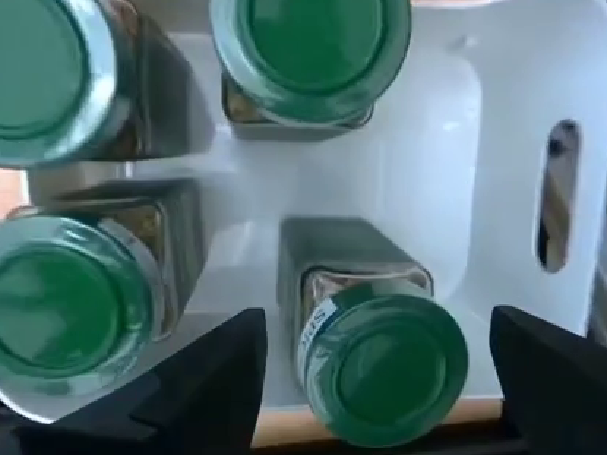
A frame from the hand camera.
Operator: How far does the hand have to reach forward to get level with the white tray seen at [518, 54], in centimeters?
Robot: 9.8 centimeters
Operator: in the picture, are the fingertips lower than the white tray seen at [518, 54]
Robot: yes
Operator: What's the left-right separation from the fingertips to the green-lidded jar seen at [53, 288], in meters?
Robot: left by 0.073 meters
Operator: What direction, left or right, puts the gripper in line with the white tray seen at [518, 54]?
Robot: right
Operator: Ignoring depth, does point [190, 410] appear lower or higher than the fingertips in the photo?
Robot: lower
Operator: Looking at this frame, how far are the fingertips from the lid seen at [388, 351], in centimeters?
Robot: 0.9 centimeters
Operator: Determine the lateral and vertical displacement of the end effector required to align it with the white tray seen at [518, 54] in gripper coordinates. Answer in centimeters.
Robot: right by 6.2 centimeters, up by 6.3 centimeters
